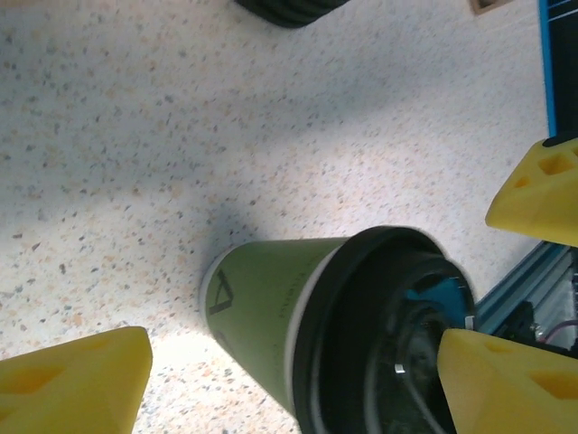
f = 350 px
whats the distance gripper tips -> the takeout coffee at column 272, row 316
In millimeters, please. 31
